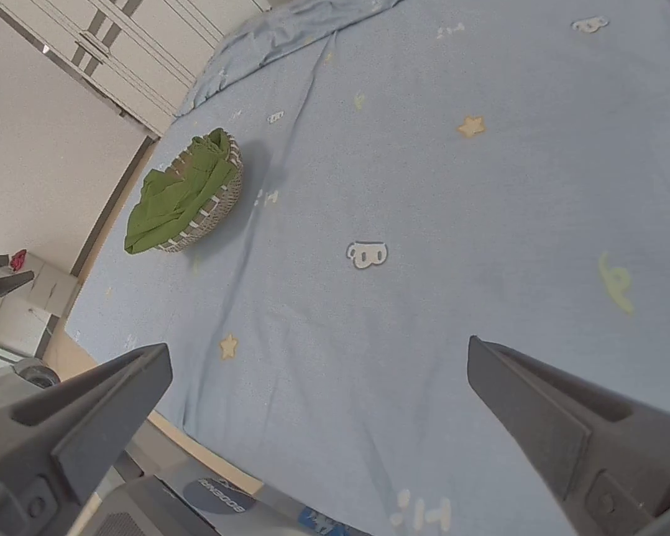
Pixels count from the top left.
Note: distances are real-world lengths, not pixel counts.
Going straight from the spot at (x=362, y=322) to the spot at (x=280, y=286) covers 13.6 cm.
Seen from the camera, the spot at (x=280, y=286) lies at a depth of 43.1 cm.
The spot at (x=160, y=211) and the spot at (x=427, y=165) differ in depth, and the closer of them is the spot at (x=427, y=165).
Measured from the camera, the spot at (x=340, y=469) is 29.0 cm away.
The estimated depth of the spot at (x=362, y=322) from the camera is 34.3 cm.
